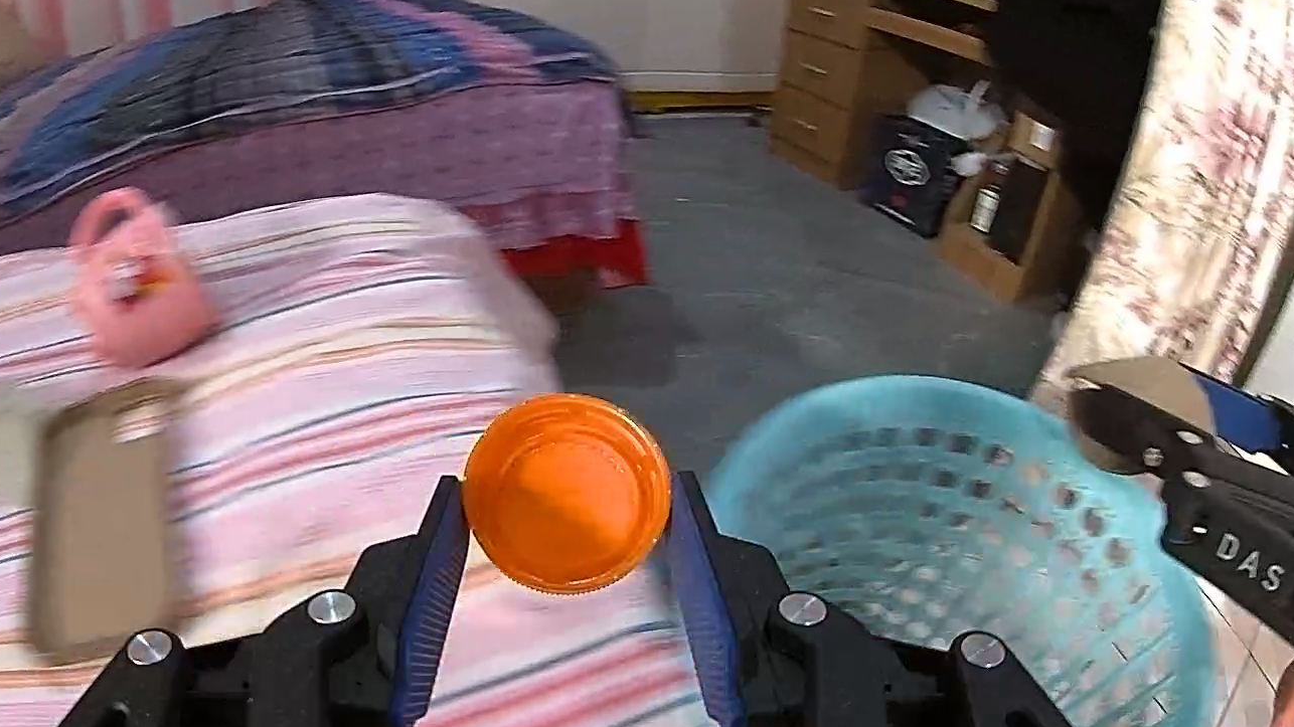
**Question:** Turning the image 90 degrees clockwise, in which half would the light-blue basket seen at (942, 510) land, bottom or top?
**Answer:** bottom

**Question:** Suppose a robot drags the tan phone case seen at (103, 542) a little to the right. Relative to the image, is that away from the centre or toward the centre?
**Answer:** toward the centre

